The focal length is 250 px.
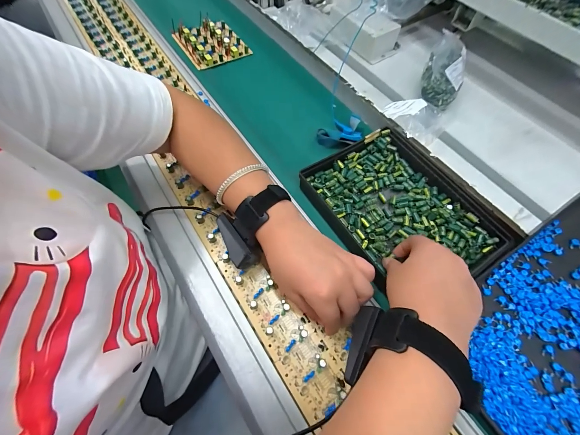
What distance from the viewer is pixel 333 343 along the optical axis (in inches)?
11.33

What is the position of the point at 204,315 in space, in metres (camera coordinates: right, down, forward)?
(-0.098, 0.113, 0.285)

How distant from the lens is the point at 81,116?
0.210 m

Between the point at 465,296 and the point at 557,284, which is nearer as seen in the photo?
the point at 465,296

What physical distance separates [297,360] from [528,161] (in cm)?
69.9

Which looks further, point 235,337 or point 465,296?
point 235,337

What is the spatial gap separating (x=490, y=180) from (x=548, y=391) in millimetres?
422

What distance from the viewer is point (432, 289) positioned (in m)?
0.202

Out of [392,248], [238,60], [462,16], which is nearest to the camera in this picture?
[392,248]

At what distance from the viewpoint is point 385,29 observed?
0.670 m

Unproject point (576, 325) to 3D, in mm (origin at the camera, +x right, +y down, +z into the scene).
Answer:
(297, 112, 257)

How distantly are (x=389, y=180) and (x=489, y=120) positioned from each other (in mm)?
459

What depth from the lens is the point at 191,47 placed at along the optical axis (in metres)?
0.508

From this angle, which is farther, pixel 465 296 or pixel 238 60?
pixel 238 60

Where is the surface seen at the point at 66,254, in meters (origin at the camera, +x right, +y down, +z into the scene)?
(-0.168, 0.027, 0.186)

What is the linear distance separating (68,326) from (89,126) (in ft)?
0.539

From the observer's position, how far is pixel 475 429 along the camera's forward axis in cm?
24.7

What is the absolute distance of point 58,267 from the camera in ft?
0.578

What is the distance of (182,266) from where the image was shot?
310 millimetres

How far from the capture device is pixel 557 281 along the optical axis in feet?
0.896

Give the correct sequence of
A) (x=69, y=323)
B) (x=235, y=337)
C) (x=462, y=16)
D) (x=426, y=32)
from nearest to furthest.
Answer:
1. (x=69, y=323)
2. (x=235, y=337)
3. (x=462, y=16)
4. (x=426, y=32)

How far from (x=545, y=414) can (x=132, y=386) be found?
0.401 m

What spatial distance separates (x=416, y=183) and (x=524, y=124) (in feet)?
1.591
